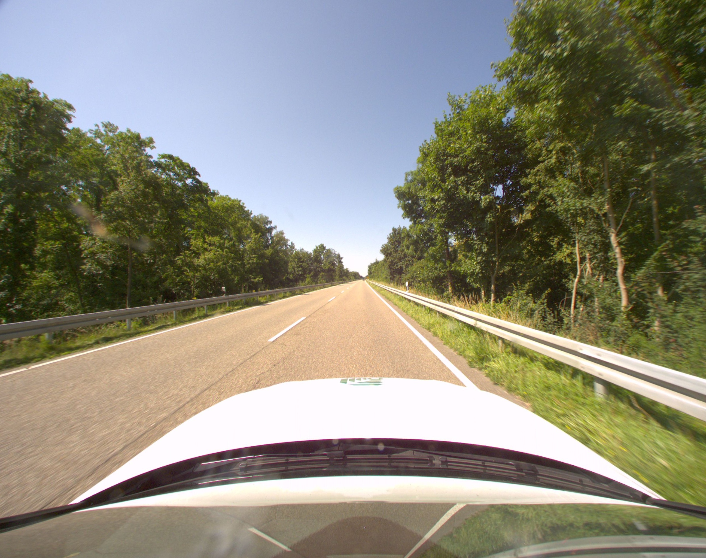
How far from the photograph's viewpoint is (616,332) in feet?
20.9

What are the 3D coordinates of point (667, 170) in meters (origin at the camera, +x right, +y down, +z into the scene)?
(5.79, -1.97, 4.94)

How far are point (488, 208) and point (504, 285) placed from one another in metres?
11.2

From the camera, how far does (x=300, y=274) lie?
48144 mm

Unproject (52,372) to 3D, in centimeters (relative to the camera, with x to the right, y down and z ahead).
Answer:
(-543, 166, 469)

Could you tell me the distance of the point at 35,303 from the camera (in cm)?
1265

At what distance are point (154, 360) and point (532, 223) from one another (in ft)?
46.8

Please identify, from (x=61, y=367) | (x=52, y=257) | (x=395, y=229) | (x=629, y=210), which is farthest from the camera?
(x=395, y=229)

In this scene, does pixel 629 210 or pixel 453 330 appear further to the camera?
pixel 629 210

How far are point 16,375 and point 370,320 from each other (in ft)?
27.1

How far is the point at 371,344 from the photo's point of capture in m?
6.33

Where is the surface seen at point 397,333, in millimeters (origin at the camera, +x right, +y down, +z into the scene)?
(1108, 1544, 7405)

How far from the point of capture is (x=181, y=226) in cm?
3146

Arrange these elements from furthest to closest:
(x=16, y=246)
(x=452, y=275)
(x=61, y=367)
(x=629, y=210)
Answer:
(x=452, y=275) > (x=16, y=246) > (x=629, y=210) > (x=61, y=367)

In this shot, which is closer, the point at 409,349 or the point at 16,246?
the point at 409,349

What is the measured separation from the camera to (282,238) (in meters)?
74.1

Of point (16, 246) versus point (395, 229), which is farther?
point (395, 229)

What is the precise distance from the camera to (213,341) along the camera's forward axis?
22.3 ft

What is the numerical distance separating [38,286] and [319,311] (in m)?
15.7

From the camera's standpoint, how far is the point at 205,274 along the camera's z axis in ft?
65.9

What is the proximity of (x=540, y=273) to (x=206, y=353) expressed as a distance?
1095 inches

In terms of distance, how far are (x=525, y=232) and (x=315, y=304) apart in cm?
1203

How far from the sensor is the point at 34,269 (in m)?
12.6
